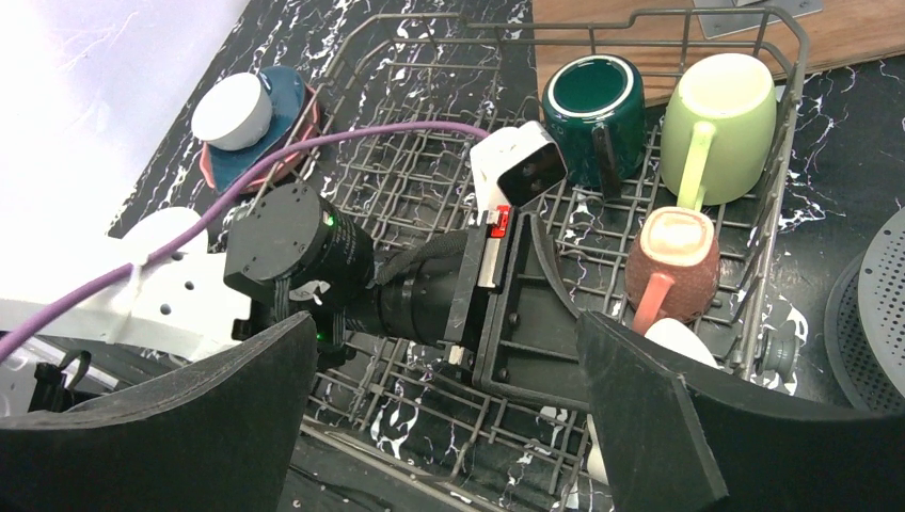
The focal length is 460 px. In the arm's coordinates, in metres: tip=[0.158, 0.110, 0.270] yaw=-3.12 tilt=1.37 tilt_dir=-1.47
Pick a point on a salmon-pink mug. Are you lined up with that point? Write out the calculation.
Salmon-pink mug: at (673, 262)
Spot straight below the gripper: (517, 383)
Offset right in the picture: about 0.093 m
Offset up in the picture: about 0.083 m
Picture right, in the arm's axes = (cos(yaw), sin(yaw)) = (cos(-3.12), sin(-3.12)) = (-1.000, -0.022)
Picture up, in the arm's axes = (-sin(yaw), cos(yaw)) = (0.022, -1.000)
Move = offset right * picture right + offset up * picture up = 0.093 * (-1.000, -0.022) + 0.083 * (0.022, -1.000) = (-0.091, -0.085) m
New position = tip + move = (0.158, 0.110) + (-0.091, -0.085) = (0.067, 0.025) m
Length of the move = sqrt((-0.091)^2 + (-0.085)^2) = 0.125 m
Lined up (within 0.02 m)? 0.125 >= 0.02, so no
